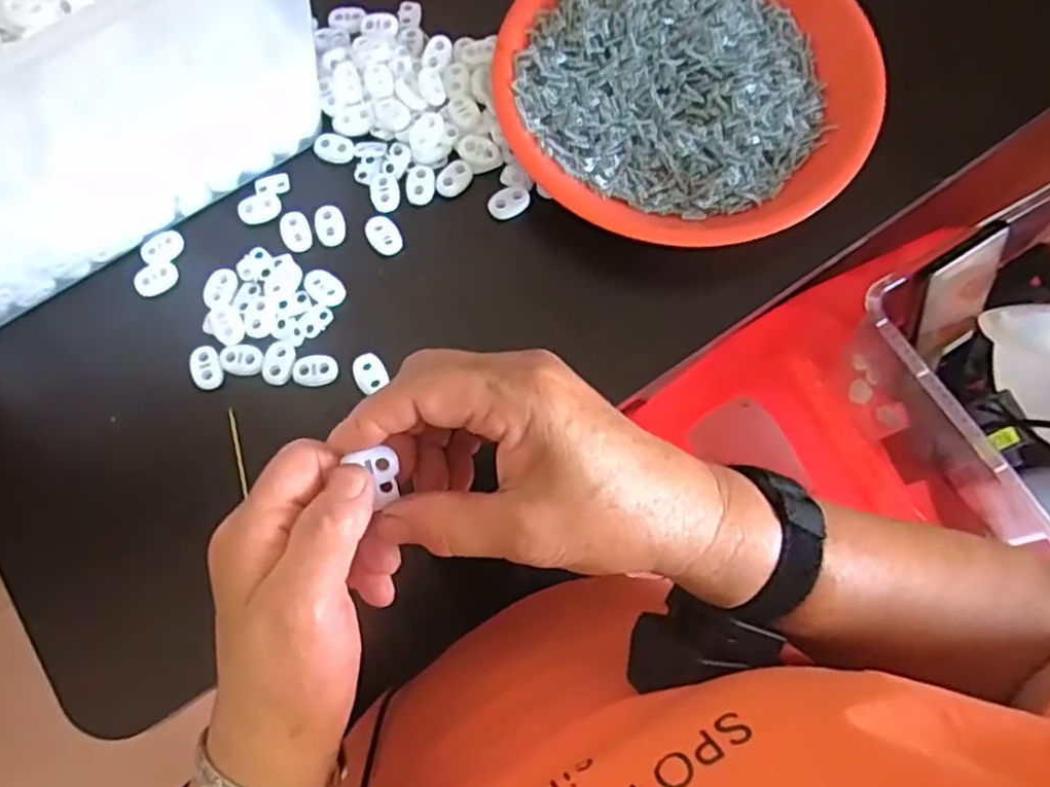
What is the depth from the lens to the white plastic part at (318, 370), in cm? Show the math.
Edge pixels: (291, 372), (338, 372)
Actual size parallel to the image plane ~ 2.4 cm
Size in the image = 338 - 291 = 47 px
Focal length ~ 700 px
Distance from the camera = focal length * actual size / size in the image = 700 * 2.4 / 47 = 35.7 cm
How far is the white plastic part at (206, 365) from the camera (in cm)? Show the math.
Edge pixels: (206, 345), (206, 390)
Actual size parallel to the image plane ~ 2.3 cm
Size in the image = 390 - 345 = 45 px
Distance from the camera = focal length * actual size / size in the image = 700 * 2.3 / 45 = 35.8 cm
